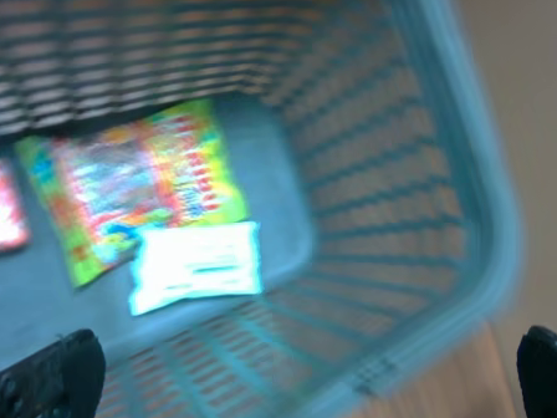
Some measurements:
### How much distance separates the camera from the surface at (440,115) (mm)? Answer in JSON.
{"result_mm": 304}

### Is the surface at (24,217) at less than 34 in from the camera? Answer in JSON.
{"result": true}

